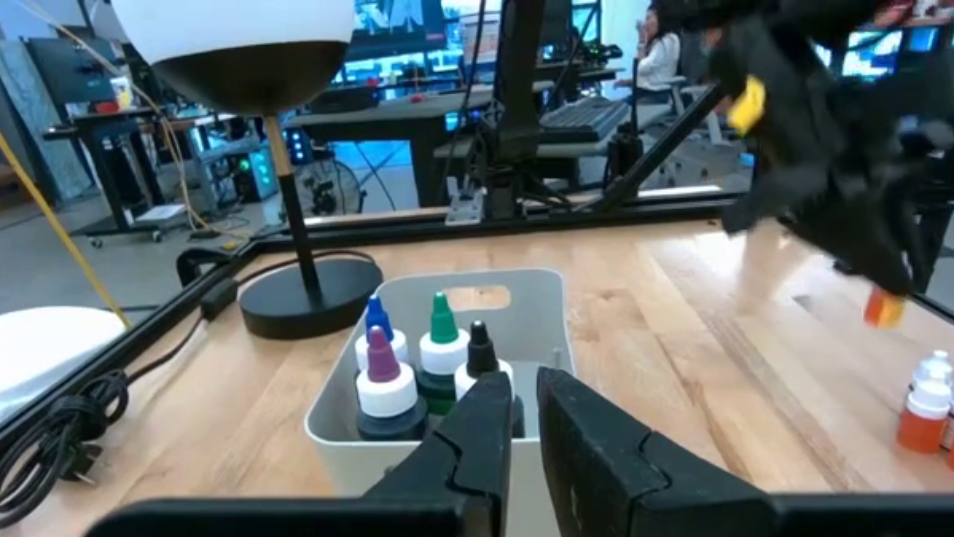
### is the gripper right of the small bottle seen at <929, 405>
No.

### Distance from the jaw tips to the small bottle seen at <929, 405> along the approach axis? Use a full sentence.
The small bottle seen at <929, 405> lies ahead of the gripper tips, along the gripper axis, by 15.4 cm.

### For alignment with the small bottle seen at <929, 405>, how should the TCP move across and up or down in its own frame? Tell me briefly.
Move the gripper 24.9 cm right and 10.4 cm down.

